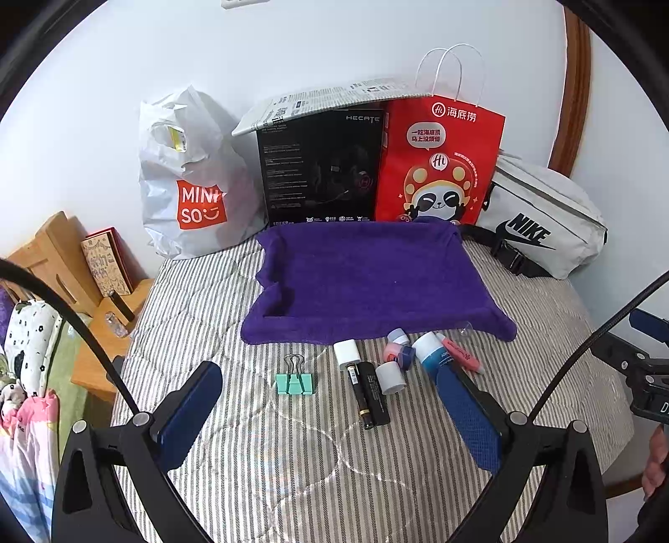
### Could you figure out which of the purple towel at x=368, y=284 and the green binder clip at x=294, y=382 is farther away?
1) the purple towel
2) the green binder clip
1

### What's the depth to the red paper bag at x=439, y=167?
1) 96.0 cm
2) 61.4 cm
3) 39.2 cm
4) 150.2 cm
3

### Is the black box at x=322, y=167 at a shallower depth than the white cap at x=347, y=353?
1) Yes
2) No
2

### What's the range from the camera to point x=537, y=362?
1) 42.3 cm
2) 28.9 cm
2

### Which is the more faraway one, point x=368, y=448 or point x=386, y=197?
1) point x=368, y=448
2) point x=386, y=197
2

